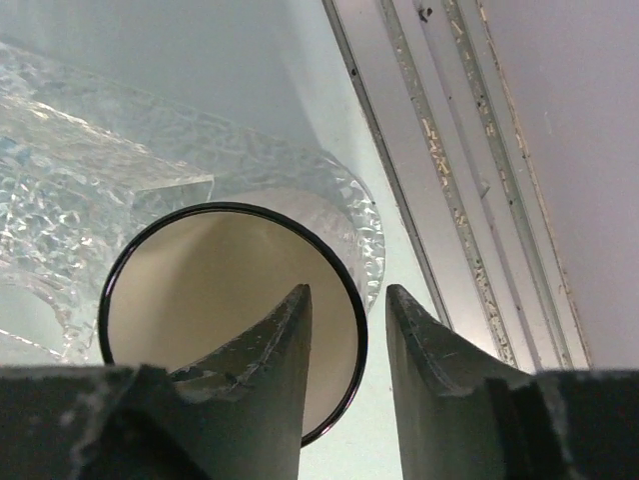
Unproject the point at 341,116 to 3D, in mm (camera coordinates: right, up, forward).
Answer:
(12, 63, 220)

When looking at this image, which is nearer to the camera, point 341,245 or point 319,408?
point 319,408

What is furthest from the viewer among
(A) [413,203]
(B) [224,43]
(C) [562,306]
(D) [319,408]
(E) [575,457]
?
(C) [562,306]

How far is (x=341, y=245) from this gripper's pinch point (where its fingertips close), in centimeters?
8.3

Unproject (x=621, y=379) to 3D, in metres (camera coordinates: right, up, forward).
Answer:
(0.024, -0.011, 0.033)

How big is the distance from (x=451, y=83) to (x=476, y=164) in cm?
4.9

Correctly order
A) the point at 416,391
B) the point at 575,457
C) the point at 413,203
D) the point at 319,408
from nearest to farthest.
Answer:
1. the point at 575,457
2. the point at 416,391
3. the point at 319,408
4. the point at 413,203

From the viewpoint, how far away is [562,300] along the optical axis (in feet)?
0.865

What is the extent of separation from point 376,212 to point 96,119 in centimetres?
15.7

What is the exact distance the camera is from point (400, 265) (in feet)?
0.752

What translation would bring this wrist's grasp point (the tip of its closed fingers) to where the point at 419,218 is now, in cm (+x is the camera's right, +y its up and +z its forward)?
(4.8, 3.0, 9.3)

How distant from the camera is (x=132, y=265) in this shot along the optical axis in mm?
138

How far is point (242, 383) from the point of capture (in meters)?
0.066

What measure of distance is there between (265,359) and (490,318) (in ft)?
0.675

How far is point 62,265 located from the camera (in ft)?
0.828

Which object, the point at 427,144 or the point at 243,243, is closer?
the point at 243,243

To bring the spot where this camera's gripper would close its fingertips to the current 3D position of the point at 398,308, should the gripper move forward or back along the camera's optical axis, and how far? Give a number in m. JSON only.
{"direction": "back", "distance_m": 0.035}

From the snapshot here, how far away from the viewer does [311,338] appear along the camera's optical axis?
0.460 ft

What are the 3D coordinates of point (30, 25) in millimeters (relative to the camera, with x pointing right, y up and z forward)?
(-149, 110, 231)

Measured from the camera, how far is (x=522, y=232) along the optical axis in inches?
10.15

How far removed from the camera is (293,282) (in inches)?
5.77

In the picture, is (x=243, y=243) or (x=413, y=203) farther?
(x=413, y=203)

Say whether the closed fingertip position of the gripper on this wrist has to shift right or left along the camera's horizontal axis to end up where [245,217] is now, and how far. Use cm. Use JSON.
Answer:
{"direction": "left", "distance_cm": 3.4}

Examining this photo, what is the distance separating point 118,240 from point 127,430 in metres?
0.231

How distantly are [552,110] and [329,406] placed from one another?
6.90 inches

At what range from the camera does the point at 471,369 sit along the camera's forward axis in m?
0.074

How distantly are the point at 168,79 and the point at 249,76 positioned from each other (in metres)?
0.042
